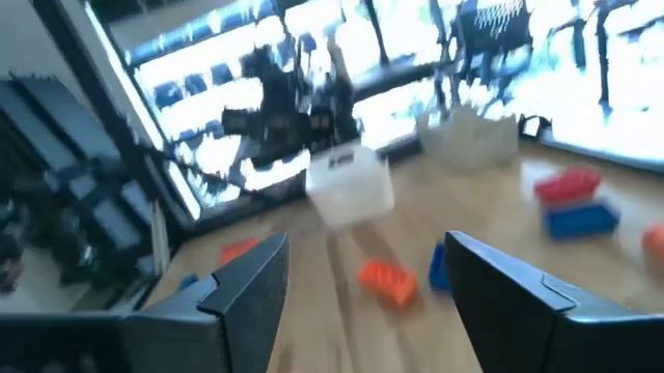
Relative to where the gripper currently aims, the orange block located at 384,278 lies 3.9 cm right and 17.0 cm down.
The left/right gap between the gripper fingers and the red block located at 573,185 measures 27.8 cm right.
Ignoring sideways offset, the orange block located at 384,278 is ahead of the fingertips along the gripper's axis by 21.7 cm.
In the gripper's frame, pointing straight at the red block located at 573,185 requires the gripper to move down.
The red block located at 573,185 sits 41.1 cm from the camera.
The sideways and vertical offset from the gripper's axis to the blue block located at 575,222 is 23.7 cm right and 10.2 cm down.
